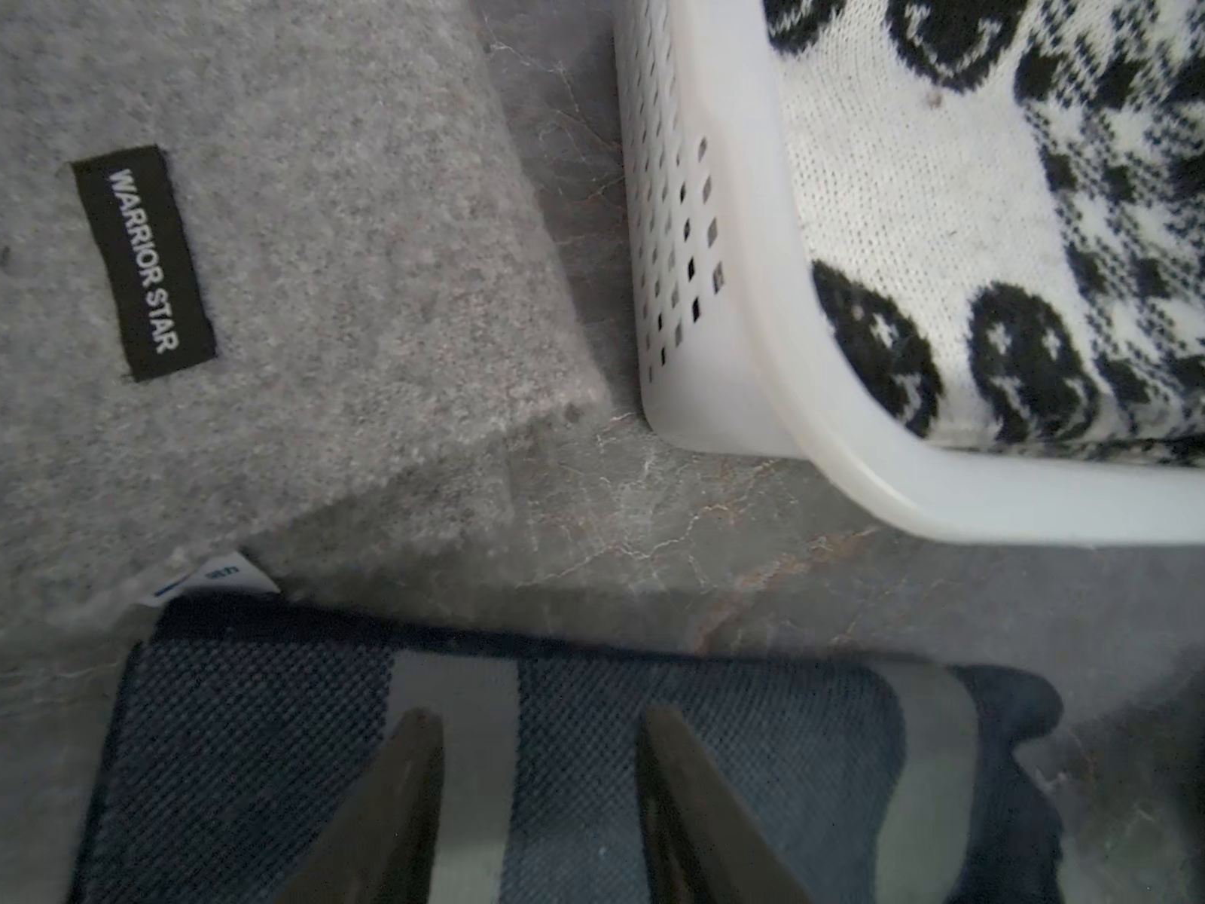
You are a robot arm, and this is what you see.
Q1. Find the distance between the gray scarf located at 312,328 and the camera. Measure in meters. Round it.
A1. 0.11 m.

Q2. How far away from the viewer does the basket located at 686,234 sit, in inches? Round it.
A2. 5 in.

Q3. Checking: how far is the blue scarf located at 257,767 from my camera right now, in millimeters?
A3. 112 mm.

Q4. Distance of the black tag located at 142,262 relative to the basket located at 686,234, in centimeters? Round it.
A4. 13 cm.

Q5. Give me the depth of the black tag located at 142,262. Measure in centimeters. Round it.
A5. 11 cm.

